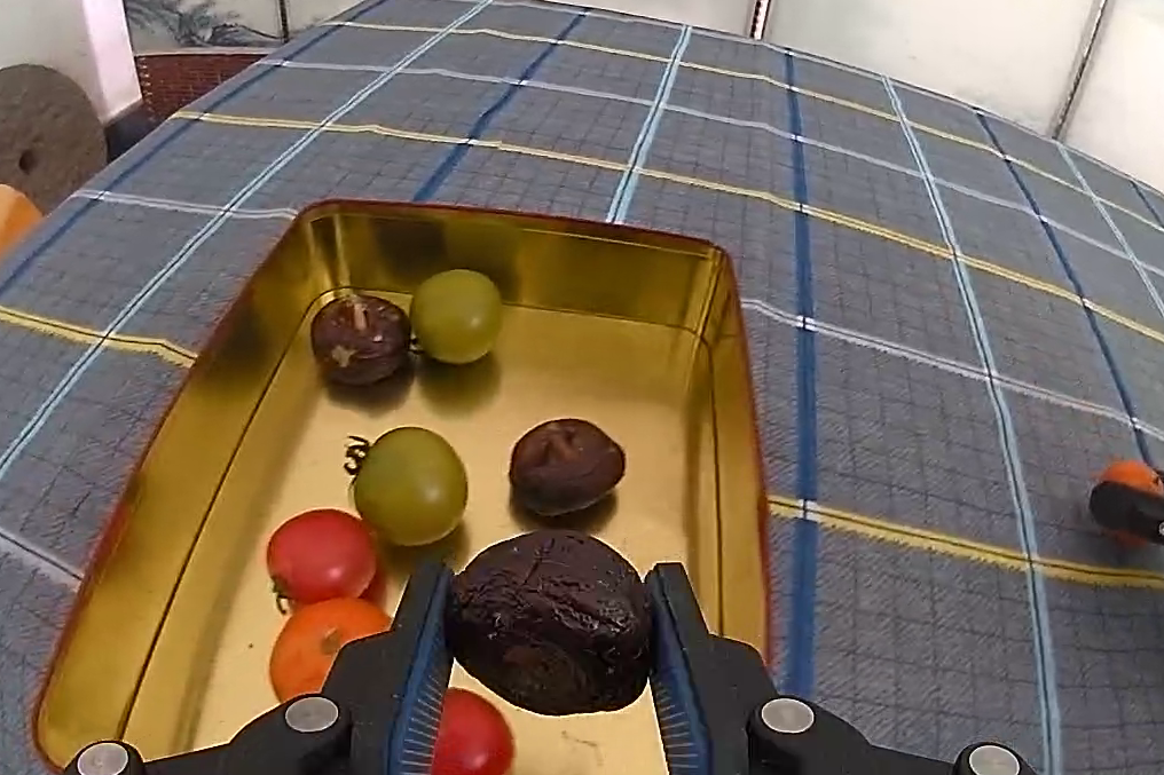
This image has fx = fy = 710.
(1) Numbering the items starting from the image's left edge, which gets number 1, the dark wrinkled passion fruit at pixel [360, 332] or the dark brown wrinkled fruit at pixel [544, 616]?
Solution: the dark wrinkled passion fruit
(2) Which is horizontally closer to the right edge of the image, the dark brown wrinkled fruit at pixel [544, 616] or the dark wrinkled passion fruit at pixel [360, 332]?
Solution: the dark brown wrinkled fruit
(3) Towing the dark brown wrinkled fruit at pixel [544, 616] and the dark wrinkled passion fruit at pixel [360, 332] away from the lens together, is the dark wrinkled passion fruit at pixel [360, 332] the trailing one?
Solution: no
